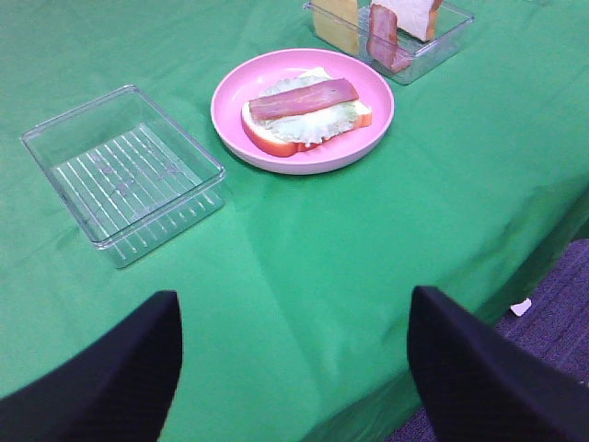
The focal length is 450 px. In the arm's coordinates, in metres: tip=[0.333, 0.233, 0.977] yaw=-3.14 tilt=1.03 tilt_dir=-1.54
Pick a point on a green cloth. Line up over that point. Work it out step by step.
Green cloth: pixel (295, 280)
Going straight down, the gripper lands: below the image
Error right in the image ≈ -0.002 m
Error up in the image ≈ 0.147 m
Image right, in the arm's axes = (cos(yaw), sin(yaw)) = (cos(-3.14), sin(-3.14)) = (-1.000, -0.002)
Image up, in the arm's axes = (-sin(yaw), cos(yaw)) = (0.002, -1.000)
Move = error right × image right + error up × image up = -0.002 × (-1.000, -0.002) + 0.147 × (0.002, -1.000) = (0.002, -0.147) m
Goal = tip + move = (0.333, 0.233) + (0.002, -0.147) = (0.335, 0.086) m
Length of the move = √(0.002² + (-0.147)²) = 0.147 m
Lined up before the move (within 0.02 m)? 0.147 ≥ 0.02, so no
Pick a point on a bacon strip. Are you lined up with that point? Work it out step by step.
Bacon strip: pixel (309, 98)
Going straight down, the gripper lands: below the image
Error right in the image ≈ 0.016 m
Error up in the image ≈ 0.368 m
Image right, in the arm's axes = (cos(yaw), sin(yaw)) = (cos(-3.14), sin(-3.14)) = (-1.000, -0.002)
Image up, in the arm's axes = (-sin(yaw), cos(yaw)) = (0.002, -1.000)
Move = error right × image right + error up × image up = 0.016 × (-1.000, -0.002) + 0.368 × (0.002, -1.000) = (-0.015, -0.368) m
Goal = tip + move = (0.333, 0.233) + (-0.015, -0.368) = (0.318, -0.135) m
Length of the move = √((-0.015)² + (-0.368)²) = 0.368 m
Lined up (within 0.02 m)? 0.368 ≥ 0.02, so no
